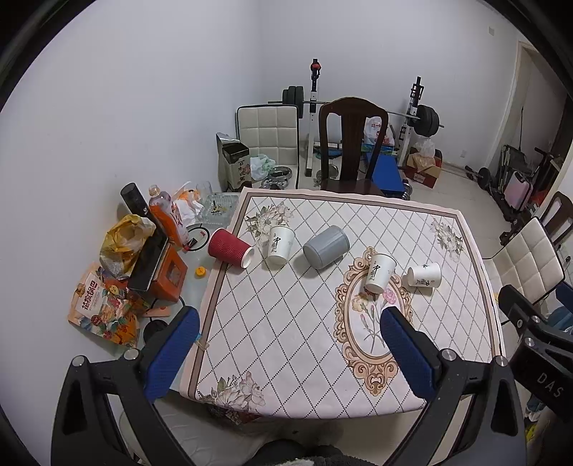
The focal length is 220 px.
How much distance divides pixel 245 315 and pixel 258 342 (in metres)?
0.08

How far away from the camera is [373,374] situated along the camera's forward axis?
411mm

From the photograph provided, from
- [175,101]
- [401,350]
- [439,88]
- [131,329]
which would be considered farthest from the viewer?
[439,88]

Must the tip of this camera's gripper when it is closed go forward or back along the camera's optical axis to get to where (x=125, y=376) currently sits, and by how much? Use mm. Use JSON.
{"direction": "back", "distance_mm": 76}

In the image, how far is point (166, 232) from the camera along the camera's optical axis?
590mm

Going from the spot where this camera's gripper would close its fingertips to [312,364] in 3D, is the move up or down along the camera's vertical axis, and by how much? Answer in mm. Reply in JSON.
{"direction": "down", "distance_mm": 237}

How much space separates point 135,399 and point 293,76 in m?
2.40

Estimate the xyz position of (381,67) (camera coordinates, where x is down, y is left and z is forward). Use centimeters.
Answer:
(-173.6, -91.9, 150.9)

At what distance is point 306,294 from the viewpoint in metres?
0.55

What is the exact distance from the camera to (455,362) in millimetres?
60

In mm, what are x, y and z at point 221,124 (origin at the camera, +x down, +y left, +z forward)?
(-673, 382, 1083)

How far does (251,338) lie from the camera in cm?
48.0

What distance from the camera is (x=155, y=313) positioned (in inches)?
20.33

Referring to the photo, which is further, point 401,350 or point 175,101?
point 175,101

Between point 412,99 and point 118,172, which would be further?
point 412,99

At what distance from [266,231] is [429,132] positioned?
1957 millimetres

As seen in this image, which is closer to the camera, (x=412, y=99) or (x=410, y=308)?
(x=410, y=308)

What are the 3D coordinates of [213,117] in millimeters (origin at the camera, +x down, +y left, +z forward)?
(-661, 391, 974)

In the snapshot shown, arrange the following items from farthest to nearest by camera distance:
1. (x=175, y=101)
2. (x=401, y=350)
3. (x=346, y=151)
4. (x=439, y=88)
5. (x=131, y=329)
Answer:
1. (x=439, y=88)
2. (x=346, y=151)
3. (x=175, y=101)
4. (x=131, y=329)
5. (x=401, y=350)

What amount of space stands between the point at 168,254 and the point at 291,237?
0.33 meters

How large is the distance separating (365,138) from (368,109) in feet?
3.07

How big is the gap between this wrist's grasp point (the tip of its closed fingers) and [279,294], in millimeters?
431

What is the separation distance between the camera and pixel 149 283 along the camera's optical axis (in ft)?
1.42

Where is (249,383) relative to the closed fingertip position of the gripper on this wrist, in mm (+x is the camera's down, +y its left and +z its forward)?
(276, 87, 282)

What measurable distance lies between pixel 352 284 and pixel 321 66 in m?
2.11

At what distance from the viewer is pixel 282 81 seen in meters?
1.78

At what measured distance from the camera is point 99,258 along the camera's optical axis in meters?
0.42
